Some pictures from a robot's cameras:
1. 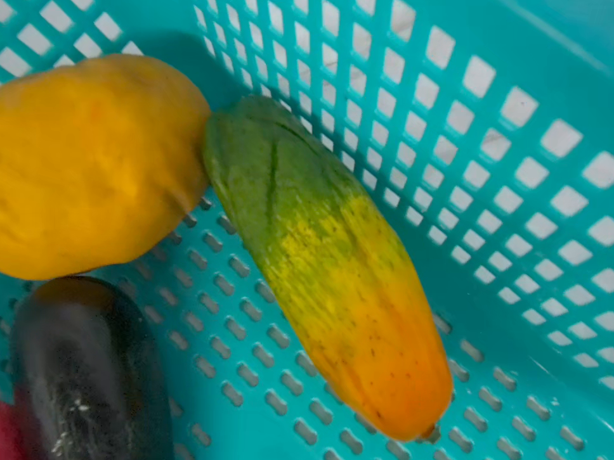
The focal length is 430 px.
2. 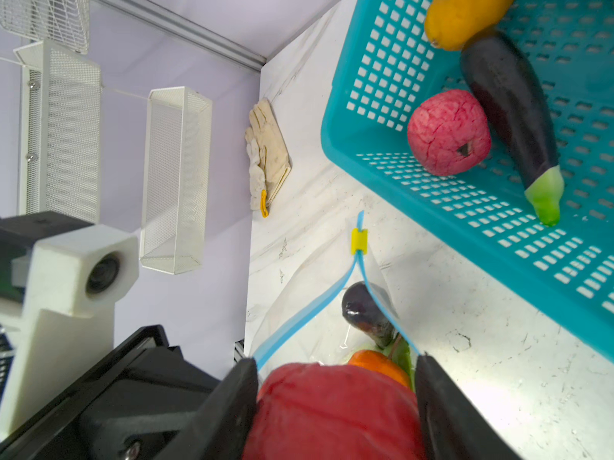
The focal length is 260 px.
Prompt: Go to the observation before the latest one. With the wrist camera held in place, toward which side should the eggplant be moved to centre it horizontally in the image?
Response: right

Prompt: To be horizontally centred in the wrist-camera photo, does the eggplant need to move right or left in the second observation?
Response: left

